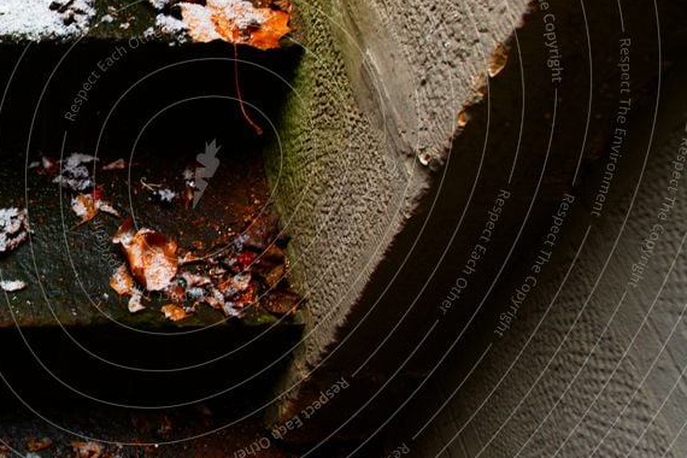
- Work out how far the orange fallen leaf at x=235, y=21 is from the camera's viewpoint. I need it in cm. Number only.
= 107.7
